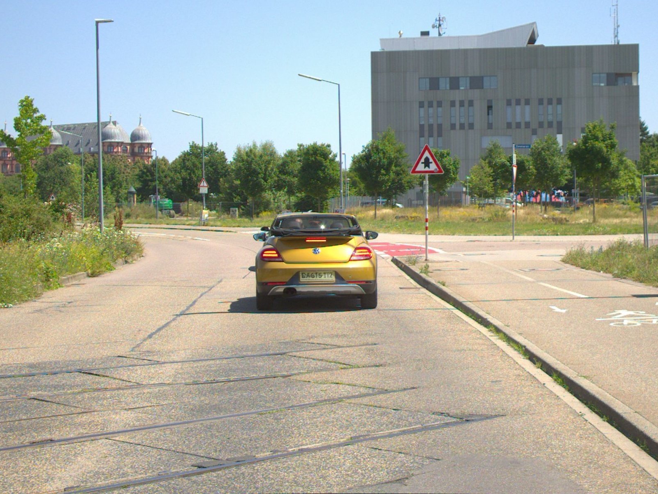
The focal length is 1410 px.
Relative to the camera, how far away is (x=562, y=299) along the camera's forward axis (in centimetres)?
2061

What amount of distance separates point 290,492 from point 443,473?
3.17 feet

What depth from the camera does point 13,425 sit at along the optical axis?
398 inches

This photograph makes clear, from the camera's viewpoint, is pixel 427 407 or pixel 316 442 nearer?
pixel 316 442

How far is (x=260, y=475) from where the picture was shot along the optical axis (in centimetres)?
812

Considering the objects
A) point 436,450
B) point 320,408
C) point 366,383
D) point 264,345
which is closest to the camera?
point 436,450

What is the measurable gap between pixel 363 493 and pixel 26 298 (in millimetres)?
17462

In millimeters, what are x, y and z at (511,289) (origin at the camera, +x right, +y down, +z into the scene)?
(3031, 701, 23336)

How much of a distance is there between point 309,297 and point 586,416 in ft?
33.0

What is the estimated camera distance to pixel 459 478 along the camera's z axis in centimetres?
799

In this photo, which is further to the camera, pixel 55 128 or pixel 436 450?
pixel 55 128

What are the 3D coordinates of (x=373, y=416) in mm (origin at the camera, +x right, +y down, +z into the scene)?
(327, 1244, 10394)

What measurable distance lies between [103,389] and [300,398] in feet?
5.80

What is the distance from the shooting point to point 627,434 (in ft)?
30.9

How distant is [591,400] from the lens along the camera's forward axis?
10825mm

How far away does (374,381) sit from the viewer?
12.3 meters

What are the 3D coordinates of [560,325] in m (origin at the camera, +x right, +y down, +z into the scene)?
(2.71, 0.92, 16.48)

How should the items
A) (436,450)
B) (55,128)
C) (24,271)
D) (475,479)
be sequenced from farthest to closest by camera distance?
(55,128) > (24,271) > (436,450) > (475,479)

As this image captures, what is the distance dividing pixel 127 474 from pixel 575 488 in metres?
2.61

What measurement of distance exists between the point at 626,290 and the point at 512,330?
6515 mm

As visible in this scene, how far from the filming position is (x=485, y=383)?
12.0 m

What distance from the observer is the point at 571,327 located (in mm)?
16460

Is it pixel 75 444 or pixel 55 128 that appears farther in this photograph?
pixel 55 128
